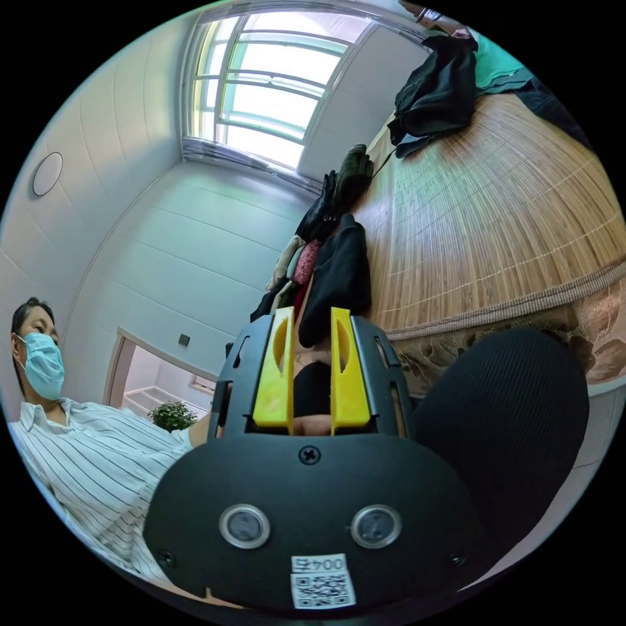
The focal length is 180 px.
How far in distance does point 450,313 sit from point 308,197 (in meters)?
3.26

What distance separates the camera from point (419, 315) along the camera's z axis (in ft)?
0.77

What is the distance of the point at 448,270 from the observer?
20.7 centimetres

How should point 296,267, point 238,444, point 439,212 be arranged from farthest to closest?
point 296,267 > point 439,212 > point 238,444

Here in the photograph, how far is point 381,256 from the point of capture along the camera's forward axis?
40.9 centimetres

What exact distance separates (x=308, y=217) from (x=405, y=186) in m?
0.94

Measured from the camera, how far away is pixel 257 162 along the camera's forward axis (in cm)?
222.5

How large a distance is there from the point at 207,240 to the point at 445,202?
8.437 feet

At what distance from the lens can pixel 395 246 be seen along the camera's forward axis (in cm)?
36.1

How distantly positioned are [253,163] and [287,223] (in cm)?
128.6

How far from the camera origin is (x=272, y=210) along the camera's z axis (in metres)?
2.47

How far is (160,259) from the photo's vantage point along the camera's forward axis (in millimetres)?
1788

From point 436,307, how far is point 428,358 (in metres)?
0.08

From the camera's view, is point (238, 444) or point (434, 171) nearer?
point (238, 444)

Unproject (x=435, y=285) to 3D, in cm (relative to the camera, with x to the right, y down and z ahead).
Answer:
(17.3, -4.5, 22.2)

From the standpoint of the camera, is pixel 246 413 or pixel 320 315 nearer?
pixel 246 413

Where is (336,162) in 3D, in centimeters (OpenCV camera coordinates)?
(32.6, -225.5, 207.0)

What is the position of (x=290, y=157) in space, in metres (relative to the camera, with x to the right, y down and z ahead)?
(-0.371, -2.562, 2.244)

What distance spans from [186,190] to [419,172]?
328.2cm

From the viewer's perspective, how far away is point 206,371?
1.79 metres

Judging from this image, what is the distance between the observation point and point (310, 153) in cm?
204.9

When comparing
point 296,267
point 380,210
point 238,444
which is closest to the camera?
point 238,444

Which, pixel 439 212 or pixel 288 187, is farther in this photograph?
pixel 288 187
